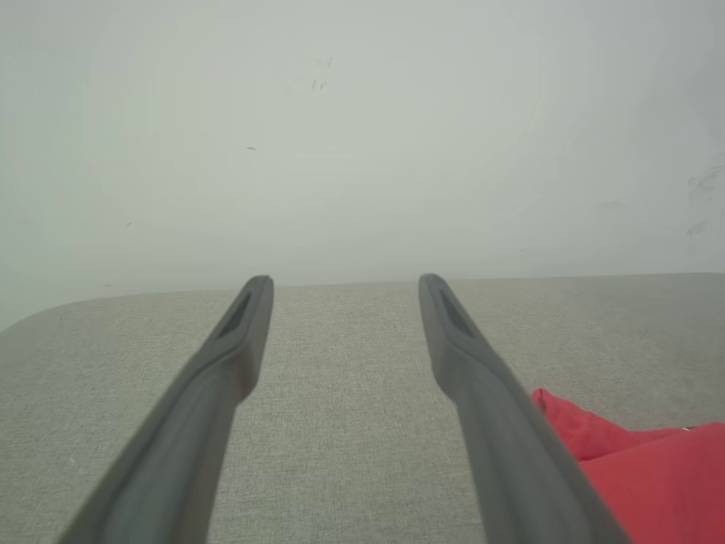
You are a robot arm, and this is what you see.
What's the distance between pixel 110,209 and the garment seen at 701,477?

Straight line: 742 mm.

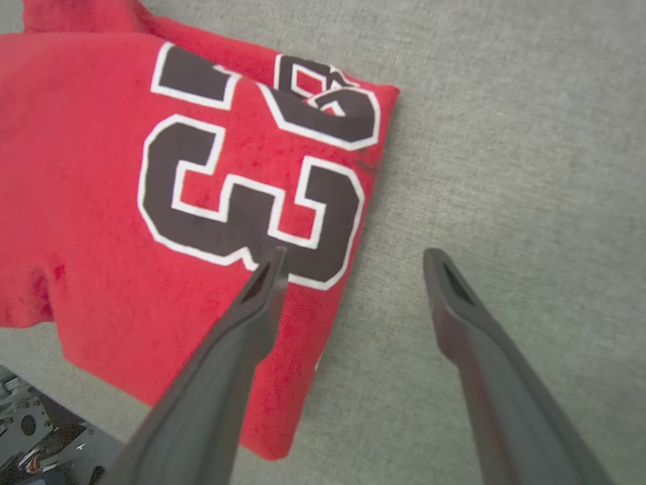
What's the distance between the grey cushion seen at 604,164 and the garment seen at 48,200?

Straight line: 218 mm.

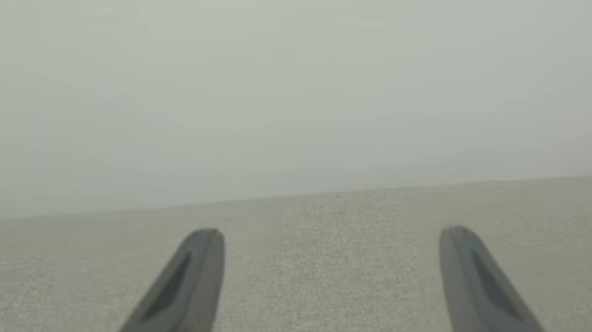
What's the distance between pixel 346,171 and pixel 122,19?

Straight line: 284 mm.

